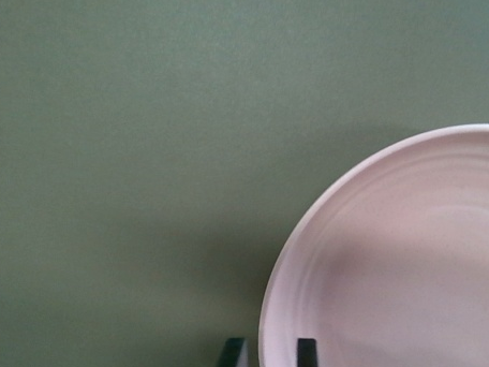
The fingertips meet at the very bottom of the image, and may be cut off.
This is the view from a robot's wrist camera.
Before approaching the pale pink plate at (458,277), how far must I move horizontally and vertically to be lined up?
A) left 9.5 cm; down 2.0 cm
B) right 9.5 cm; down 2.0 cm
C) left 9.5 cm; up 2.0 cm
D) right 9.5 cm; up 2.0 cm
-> D)
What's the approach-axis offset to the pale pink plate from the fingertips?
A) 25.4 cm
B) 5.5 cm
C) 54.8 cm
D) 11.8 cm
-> B)
